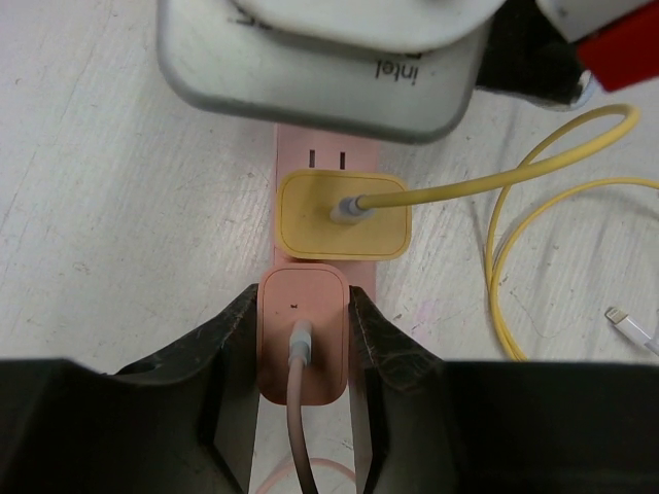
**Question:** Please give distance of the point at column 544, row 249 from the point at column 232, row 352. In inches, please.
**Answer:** 7 inches

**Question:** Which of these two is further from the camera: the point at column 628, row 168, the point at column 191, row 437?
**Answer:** The point at column 628, row 168

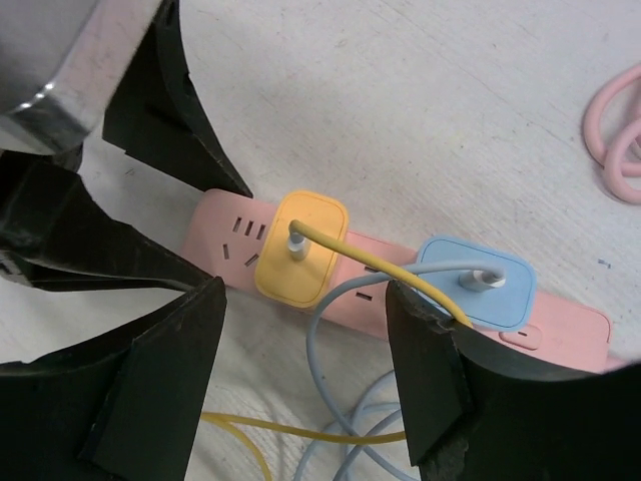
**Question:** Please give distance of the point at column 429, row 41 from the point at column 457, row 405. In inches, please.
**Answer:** 9 inches

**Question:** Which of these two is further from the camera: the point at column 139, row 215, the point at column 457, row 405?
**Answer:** The point at column 139, row 215

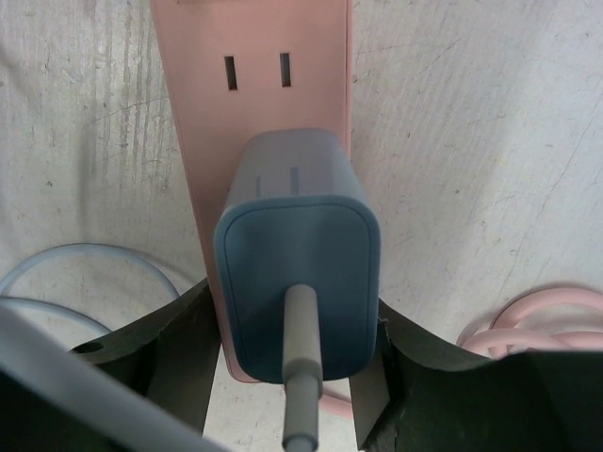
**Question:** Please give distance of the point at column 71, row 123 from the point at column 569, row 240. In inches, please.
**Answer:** 8 inches

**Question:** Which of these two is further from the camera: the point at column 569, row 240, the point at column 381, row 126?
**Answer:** The point at column 569, row 240

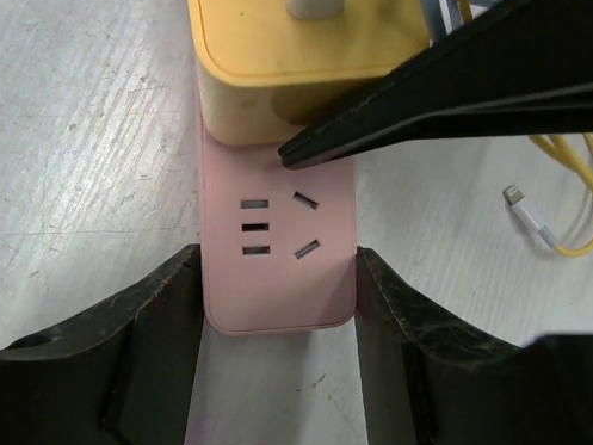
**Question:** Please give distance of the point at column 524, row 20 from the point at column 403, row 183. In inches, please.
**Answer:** 5 inches

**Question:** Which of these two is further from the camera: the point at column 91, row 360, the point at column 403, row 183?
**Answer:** The point at column 403, row 183

